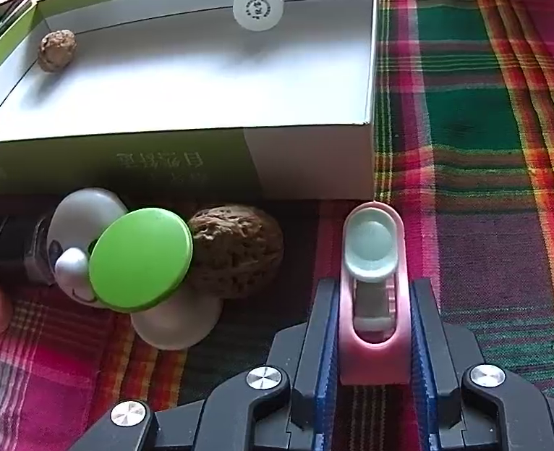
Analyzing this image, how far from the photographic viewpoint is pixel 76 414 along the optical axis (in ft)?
0.423

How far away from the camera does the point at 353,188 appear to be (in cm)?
14.4

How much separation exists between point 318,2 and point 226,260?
174 millimetres

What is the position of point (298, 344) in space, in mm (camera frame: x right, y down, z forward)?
(4, 26, 94)

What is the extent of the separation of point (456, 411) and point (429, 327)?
0.026 metres

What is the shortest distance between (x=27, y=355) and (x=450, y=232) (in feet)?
0.523

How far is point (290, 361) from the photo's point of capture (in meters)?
0.090

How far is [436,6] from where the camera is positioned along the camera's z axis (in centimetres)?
21.3

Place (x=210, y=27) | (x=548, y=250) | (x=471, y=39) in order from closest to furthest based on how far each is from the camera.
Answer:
(x=548, y=250) → (x=471, y=39) → (x=210, y=27)

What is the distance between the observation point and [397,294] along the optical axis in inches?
4.29

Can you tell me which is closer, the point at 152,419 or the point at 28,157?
the point at 152,419

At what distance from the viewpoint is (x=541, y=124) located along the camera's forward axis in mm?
153

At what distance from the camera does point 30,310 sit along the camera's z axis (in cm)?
15.6

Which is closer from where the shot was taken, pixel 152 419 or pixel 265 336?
pixel 152 419

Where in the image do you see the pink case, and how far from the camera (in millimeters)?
(372, 310), 109 millimeters

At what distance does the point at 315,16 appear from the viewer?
22.1 centimetres

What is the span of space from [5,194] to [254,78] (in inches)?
5.48

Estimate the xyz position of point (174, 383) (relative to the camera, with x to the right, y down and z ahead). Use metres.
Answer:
(-0.033, 0.048, 0.129)
